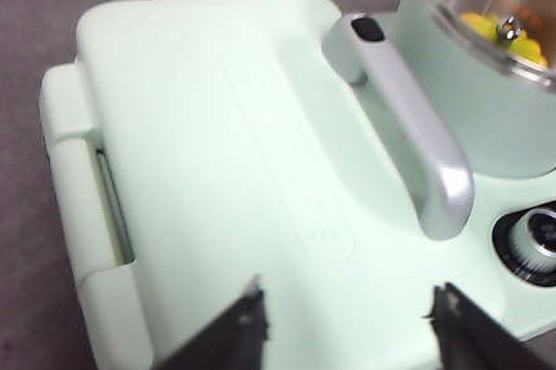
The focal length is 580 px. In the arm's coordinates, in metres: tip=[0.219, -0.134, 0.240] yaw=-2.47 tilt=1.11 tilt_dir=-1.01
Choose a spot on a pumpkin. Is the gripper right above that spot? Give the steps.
Pumpkin: pixel (498, 27)
Where the gripper would land: below the image
Gap right in the image ≈ 0.110 m
Gap up in the image ≈ 0.247 m
Image right, in the arm's axes = (cos(yaw), sin(yaw)) = (cos(-2.47), sin(-2.47)) = (-0.783, -0.622)
Image up, in the arm's axes = (-sin(yaw), cos(yaw)) = (0.622, -0.783)
Move = gap right · image right + gap up · image up = 0.110 · (-0.783, -0.622) + 0.247 · (0.622, -0.783) = (0.068, -0.262) m
New position = tip + move = (0.219, -0.134) + (0.068, -0.262) = (0.287, -0.396) m
Length of the move = √(0.068² + (-0.262)²) = 0.271 m
Lined up (within 0.02 m)? 0.271 ≥ 0.02, so no
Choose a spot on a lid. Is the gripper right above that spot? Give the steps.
Lid: pixel (537, 9)
Where the gripper would land: below the image
Gap right in the image ≈ 0.130 m
Gap up in the image ≈ 0.252 m
Image right, in the arm's axes = (cos(yaw), sin(yaw)) = (cos(-2.47), sin(-2.47)) = (-0.783, -0.622)
Image up, in the arm's axes = (-sin(yaw), cos(yaw)) = (0.622, -0.783)
Move = gap right · image right + gap up · image up = 0.130 · (-0.783, -0.622) + 0.252 · (0.622, -0.783) = (0.055, -0.278) m
New position = tip + move = (0.219, -0.134) + (0.055, -0.278) = (0.274, -0.412) m
Length of the move = √(0.055² + (-0.278)²) = 0.283 m
Lined up (within 0.02 m)? 0.283 ≥ 0.02, so no
